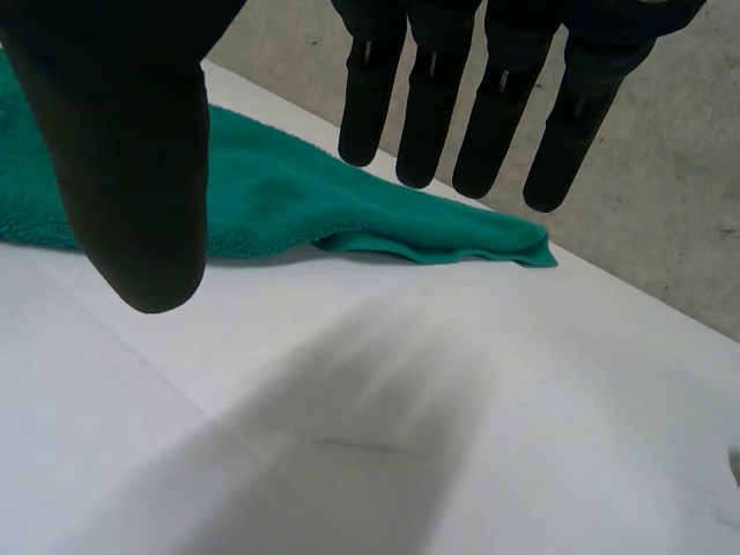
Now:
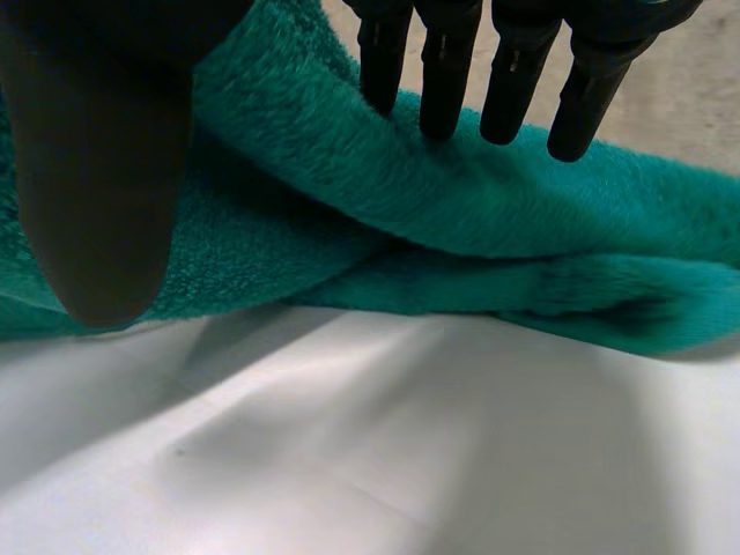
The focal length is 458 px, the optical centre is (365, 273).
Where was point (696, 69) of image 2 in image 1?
hidden
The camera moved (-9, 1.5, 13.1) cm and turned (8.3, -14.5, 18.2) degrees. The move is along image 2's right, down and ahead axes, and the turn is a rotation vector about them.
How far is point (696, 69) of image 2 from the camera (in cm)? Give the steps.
Same point in image 1: hidden, so can't triangulate
Estimated depth: about 46.9 cm
